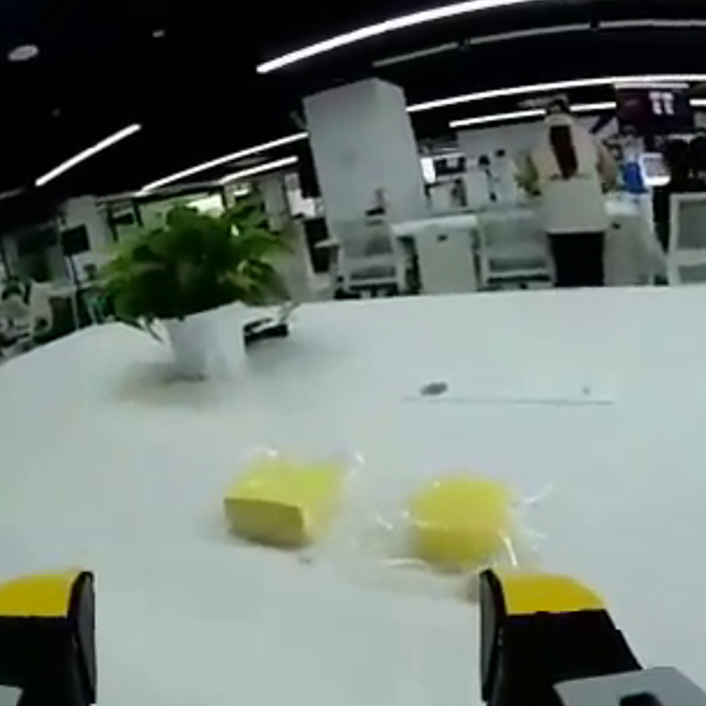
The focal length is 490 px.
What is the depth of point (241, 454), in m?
0.603
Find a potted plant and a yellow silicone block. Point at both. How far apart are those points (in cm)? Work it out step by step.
Potted plant: pixel (181, 276), depth: about 81.6 cm
Yellow silicone block: pixel (278, 503), depth: about 40.7 cm
Difference across the image: about 31.8 cm
Depth difference = 81.6 - 40.7 = 40.9 cm
Distance = sqrt(difference across the image^2 + depth difference^2) = sqrt(31.8^2 + 40.9^2) = 51.8 cm
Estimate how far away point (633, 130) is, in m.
2.360
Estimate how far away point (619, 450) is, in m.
0.402
